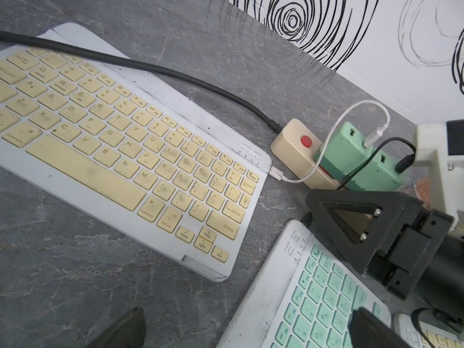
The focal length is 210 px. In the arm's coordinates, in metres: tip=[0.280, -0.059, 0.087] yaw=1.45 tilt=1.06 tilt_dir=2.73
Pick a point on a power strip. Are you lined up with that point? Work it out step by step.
Power strip: at (289, 138)
Going straight down, the gripper lands at: (200, 318)
Offset right in the image ≈ 0.079 m
Offset up in the image ≈ 0.172 m
Image right, in the arm's axes = (cos(yaw), sin(yaw)) = (cos(1.45), sin(1.45)) = (0.121, 0.993)
Image up, in the arm's axes = (-sin(yaw), cos(yaw)) = (-0.993, 0.121)
Move = offset right · image right + offset up · image up = 0.079 · (0.121, 0.993) + 0.172 · (-0.993, 0.121) = (-0.161, 0.099) m
New position = tip + move = (0.280, -0.059) + (-0.161, 0.099) = (0.119, 0.040) m
Length of the move = √((-0.161)² + 0.099²) = 0.189 m
Lined up (within 0.02 m)? 0.189 ≥ 0.02, so no
